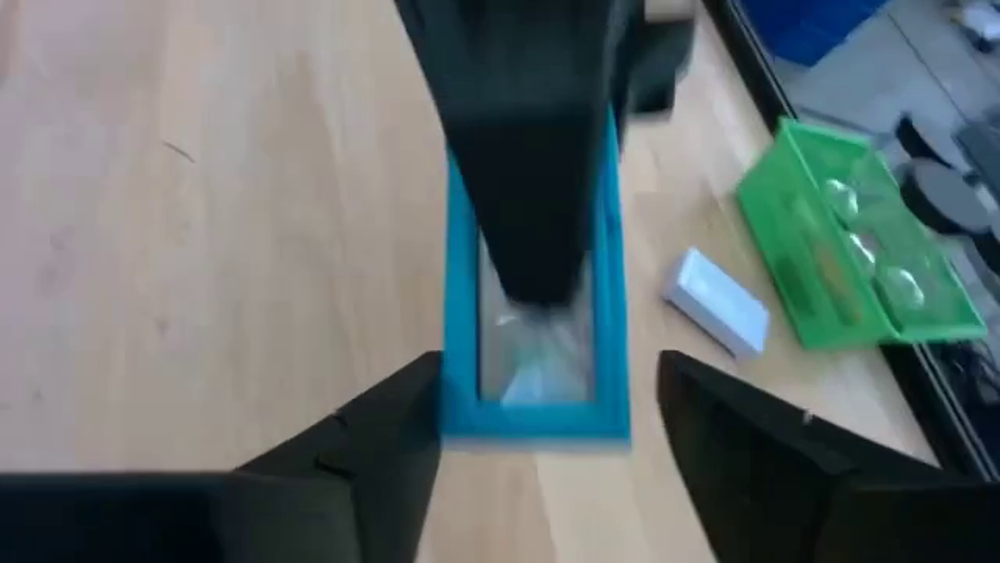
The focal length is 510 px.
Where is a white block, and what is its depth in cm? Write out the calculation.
Position in the image: (703, 291)
Opposite edges: (674, 268), (763, 341)
Size in the image = sqrt((763 - 674)^2 + (341 - 268)^2) = 115 px
Real size ≈ 6.5 cm
Distance from the camera = focal length * real size / size in the image = 510 * 6.5 / 115 = 28.8 cm
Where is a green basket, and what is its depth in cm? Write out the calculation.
Position in the image: (849, 282)
Opposite edges: (779, 131), (897, 341)
Size in the image = sqrt((897 - 779)^2 + (341 - 131)^2) = 241 px
Real size ≈ 14.2 cm
Distance from the camera = focal length * real size / size in the image = 510 * 14.2 / 241 = 30.0 cm
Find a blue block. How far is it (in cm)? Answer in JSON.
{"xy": [477, 416], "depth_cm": 9.2}
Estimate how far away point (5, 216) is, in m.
0.165
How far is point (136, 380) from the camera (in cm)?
16.1
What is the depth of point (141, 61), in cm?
21.1
